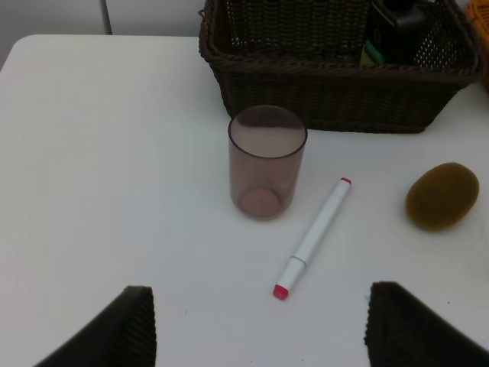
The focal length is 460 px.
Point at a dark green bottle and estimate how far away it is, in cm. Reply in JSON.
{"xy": [394, 24], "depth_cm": 55.4}
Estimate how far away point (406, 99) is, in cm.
51.9
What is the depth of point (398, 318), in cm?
10.0
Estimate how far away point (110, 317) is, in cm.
10.0
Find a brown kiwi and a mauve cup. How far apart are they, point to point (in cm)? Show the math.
Brown kiwi: at (444, 194), depth ≈ 46.2 cm
Mauve cup: at (267, 135), depth ≈ 43.4 cm
Difference across the image ≈ 18.4 cm
Depth difference = 46.2 - 43.4 = 2.8 cm
Distance = √(difference across the image² + depth difference²) = √(18.4² + 2.8²) = 18.6 cm
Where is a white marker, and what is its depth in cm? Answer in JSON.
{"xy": [299, 260], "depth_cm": 43.6}
